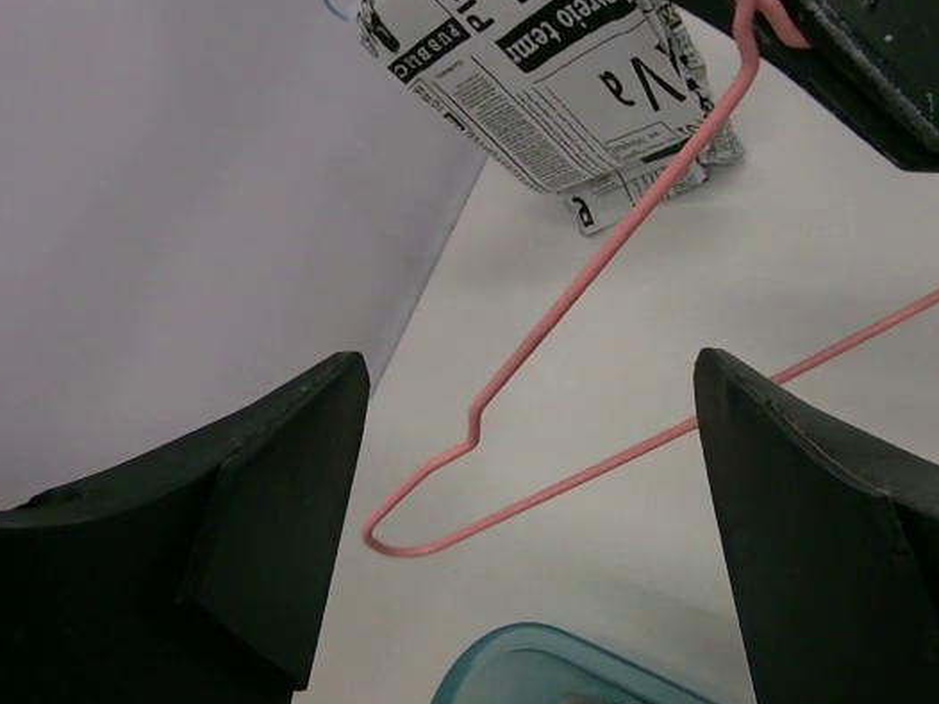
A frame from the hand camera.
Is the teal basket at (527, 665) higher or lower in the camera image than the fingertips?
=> Lower.
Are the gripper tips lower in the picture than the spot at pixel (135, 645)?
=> No.
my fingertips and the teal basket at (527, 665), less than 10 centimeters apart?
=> No.
